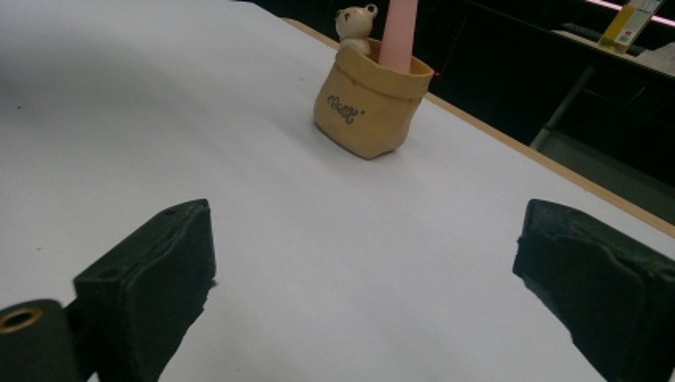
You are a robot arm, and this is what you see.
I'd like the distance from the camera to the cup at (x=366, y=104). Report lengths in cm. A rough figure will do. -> Around 26 cm
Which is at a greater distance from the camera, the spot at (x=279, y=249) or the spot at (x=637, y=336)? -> The spot at (x=279, y=249)
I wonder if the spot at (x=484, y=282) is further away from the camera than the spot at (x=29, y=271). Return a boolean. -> True
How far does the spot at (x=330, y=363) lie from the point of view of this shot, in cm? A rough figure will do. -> Around 15 cm
